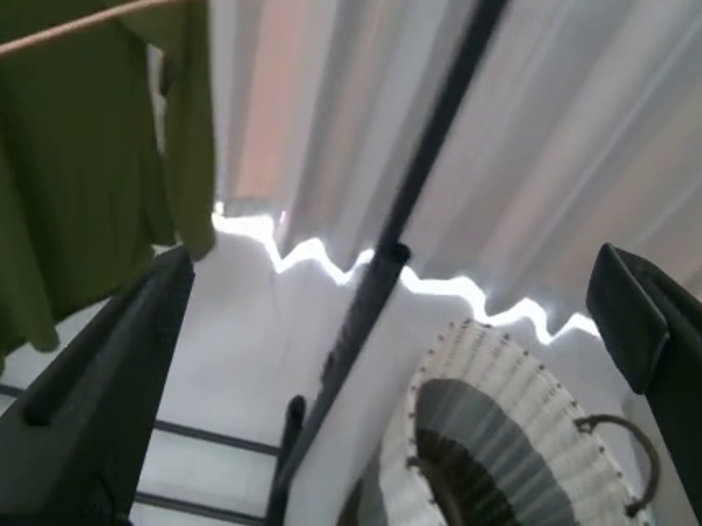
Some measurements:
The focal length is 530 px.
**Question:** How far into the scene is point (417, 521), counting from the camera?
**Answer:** That's 67.7 centimeters.

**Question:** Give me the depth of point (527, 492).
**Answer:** I'd estimate 94.8 centimeters.

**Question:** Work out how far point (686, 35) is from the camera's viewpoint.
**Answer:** That's 93.9 centimeters.

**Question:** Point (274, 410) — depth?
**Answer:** I'd say 115.8 centimeters.

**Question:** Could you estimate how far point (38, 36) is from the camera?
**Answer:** I'd say 45.2 centimeters.

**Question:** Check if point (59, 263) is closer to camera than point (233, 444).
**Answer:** Yep

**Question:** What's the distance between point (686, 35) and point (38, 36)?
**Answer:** About 100.5 centimeters apart.

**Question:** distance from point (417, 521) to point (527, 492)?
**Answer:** 36.5 centimeters or so.

